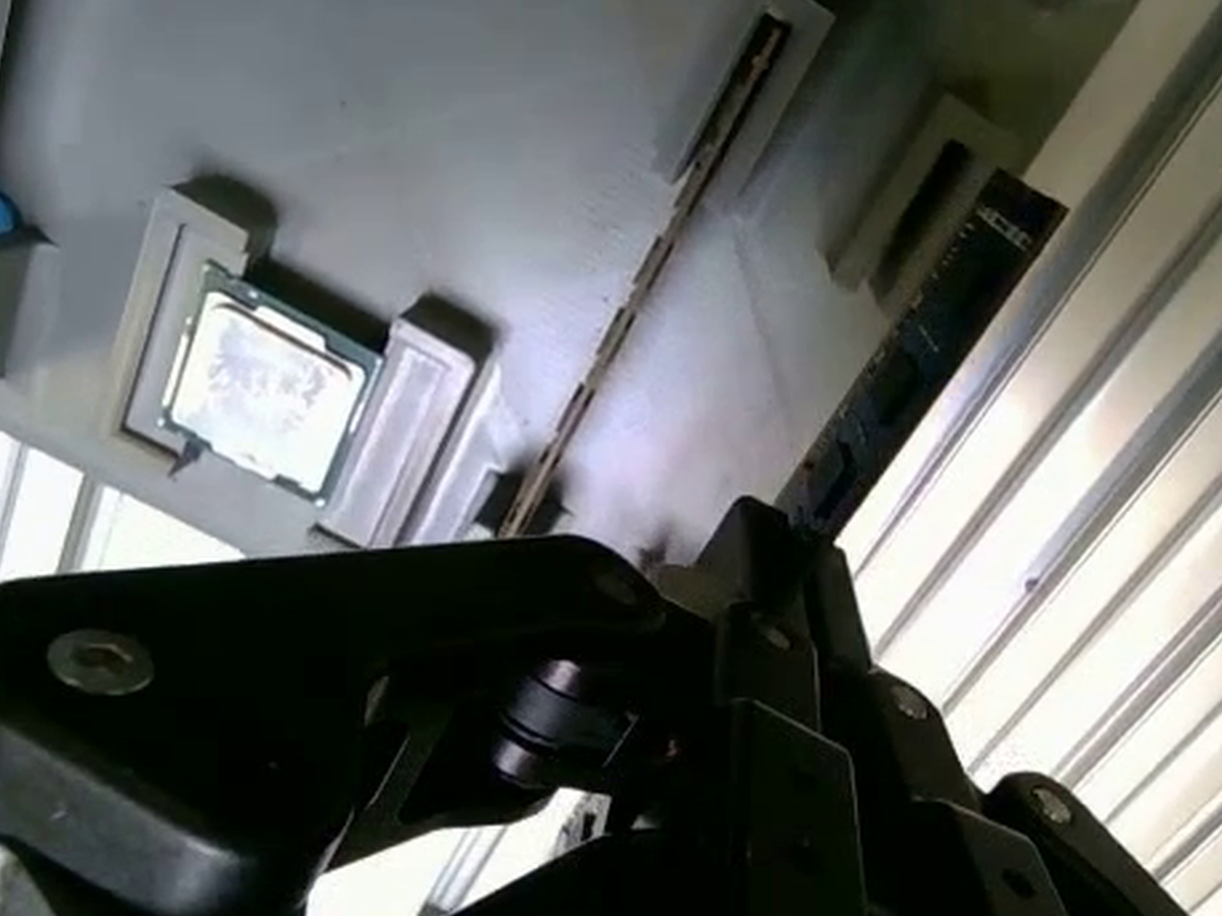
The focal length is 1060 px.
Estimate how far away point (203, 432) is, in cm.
21.2
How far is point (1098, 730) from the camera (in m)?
0.259
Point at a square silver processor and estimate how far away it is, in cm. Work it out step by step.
Position in the image: (270, 387)
Edge pixels: (181, 347), (356, 425)
Size in pixels = √((356 − 181)² + (425 − 347)²) = 192 px
Physical size ≈ 3.6 cm
Distance from the camera = focal length × physical size / size in pixels = 1060 × 3.6 / 192 = 19.9 cm
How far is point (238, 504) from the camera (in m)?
0.231
